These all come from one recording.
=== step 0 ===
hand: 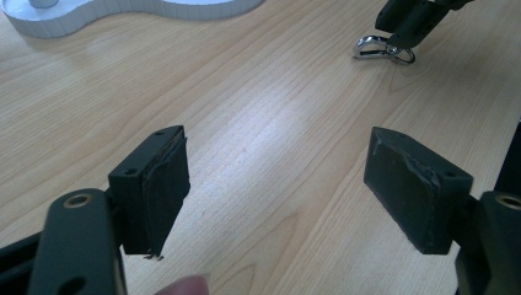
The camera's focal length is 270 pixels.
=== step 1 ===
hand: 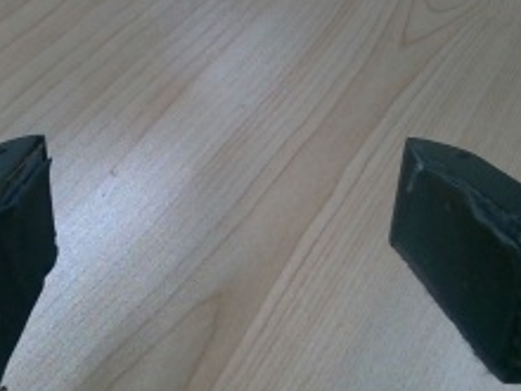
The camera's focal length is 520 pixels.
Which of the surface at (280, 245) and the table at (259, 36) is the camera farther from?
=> the table at (259, 36)
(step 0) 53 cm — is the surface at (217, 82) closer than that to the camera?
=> yes
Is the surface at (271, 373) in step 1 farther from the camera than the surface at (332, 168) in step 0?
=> no
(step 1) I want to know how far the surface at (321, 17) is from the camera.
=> about 22.8 cm
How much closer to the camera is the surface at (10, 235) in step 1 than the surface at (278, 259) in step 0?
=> 7.2 cm
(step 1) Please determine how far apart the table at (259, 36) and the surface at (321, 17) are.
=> about 3.2 cm
